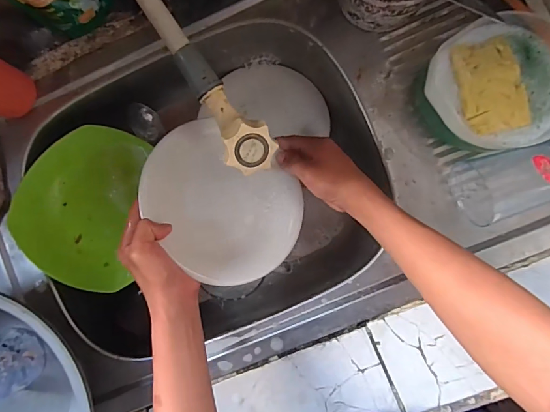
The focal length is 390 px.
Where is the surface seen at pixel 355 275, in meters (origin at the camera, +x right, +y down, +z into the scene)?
(0.096, 0.085, 0.504)

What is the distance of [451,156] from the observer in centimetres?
50.6

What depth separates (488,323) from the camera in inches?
13.42

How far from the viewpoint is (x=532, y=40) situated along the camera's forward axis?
0.461 metres

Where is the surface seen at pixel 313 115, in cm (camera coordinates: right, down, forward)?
(5.5, -13.8, 59.2)

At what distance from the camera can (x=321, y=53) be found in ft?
1.706

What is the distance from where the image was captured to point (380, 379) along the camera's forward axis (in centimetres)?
50.0

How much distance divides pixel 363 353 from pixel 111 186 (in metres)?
0.406

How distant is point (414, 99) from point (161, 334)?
40.6 centimetres

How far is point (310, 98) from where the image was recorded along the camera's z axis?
59.4 centimetres

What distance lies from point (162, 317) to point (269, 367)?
0.182 m

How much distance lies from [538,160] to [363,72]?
0.214 meters

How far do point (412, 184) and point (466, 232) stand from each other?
3.24 inches

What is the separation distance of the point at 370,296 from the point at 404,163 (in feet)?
0.556

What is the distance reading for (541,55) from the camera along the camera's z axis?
46.2 cm

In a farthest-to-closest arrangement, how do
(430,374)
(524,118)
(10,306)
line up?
(430,374) > (524,118) > (10,306)

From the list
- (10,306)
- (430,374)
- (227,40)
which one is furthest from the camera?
(227,40)

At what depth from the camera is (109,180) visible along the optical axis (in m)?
0.555

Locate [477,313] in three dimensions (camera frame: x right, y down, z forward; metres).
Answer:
(0.163, 0.087, 0.347)

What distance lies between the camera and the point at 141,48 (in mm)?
515

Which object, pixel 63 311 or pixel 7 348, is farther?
pixel 63 311

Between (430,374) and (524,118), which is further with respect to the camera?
(430,374)

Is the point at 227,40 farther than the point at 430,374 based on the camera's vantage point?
Yes
